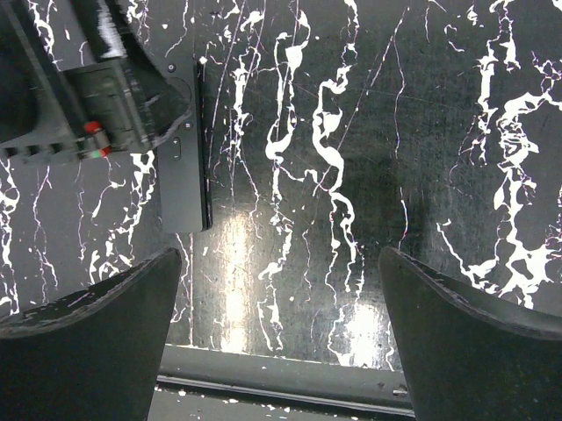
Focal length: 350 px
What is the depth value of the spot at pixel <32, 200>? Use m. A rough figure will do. 0.34
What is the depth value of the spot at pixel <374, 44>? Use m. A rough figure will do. 0.27
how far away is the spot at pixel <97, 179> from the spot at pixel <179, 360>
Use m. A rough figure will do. 0.19
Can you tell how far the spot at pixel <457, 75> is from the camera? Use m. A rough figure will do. 0.25
